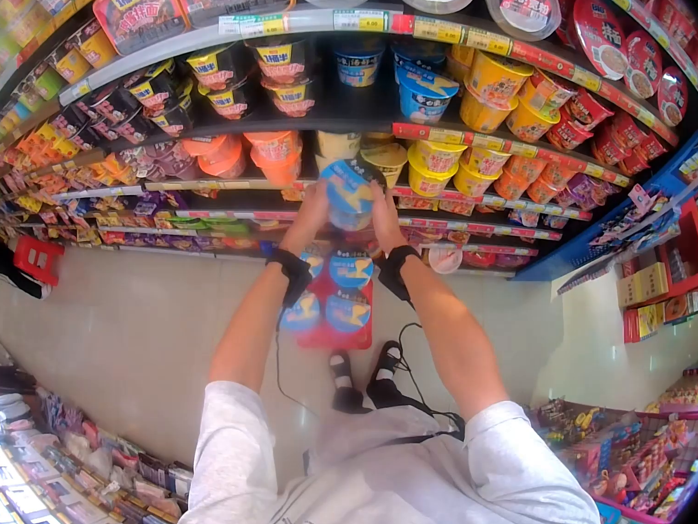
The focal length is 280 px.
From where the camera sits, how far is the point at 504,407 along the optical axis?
222 mm

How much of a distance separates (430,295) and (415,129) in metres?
0.417

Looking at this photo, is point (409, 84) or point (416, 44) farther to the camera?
point (416, 44)

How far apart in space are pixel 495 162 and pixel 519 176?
13.9 cm

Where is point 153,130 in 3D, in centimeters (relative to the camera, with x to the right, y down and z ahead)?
(-54.4, -36.7, 58.8)

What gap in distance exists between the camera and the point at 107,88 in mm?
391

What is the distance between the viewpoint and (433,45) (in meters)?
0.535

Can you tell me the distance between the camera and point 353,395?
1272 mm

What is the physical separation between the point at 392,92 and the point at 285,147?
0.309 meters

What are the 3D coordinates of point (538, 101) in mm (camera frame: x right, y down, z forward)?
(423, -342, 438)

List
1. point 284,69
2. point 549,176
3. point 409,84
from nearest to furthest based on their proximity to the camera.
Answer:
point 284,69 → point 409,84 → point 549,176

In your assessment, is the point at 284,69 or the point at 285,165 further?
the point at 285,165

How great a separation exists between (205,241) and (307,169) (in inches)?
35.35

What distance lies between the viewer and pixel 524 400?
142.3 centimetres

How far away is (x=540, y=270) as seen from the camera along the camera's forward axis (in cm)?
148.2

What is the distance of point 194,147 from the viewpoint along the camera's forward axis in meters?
0.659

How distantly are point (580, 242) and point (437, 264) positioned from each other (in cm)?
78.0

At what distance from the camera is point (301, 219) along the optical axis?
0.448 meters

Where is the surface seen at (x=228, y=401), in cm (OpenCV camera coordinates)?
(-12.4, 14.8, 25.1)

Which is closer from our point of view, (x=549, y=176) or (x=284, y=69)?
(x=284, y=69)

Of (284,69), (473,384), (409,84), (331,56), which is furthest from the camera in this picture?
(331,56)

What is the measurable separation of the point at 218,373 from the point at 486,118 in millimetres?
682

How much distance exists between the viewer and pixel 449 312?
32.3 cm
